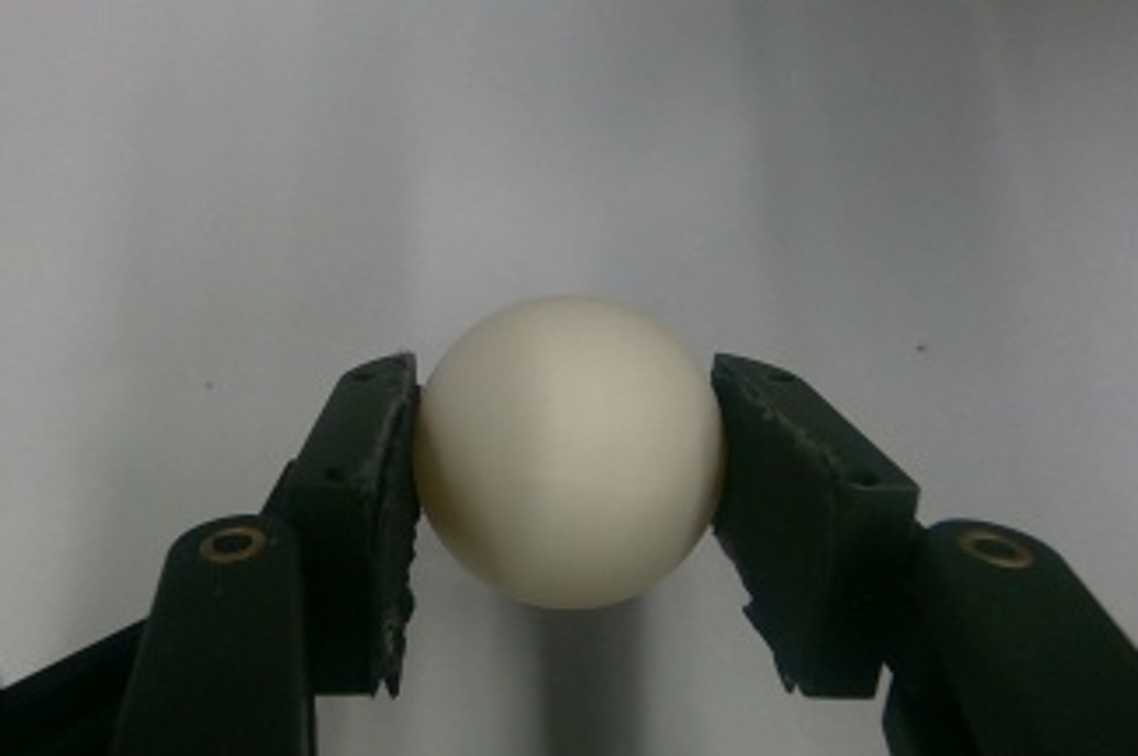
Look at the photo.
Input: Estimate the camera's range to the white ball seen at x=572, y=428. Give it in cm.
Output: 7.3cm.
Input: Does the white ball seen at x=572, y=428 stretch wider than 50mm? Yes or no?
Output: No.
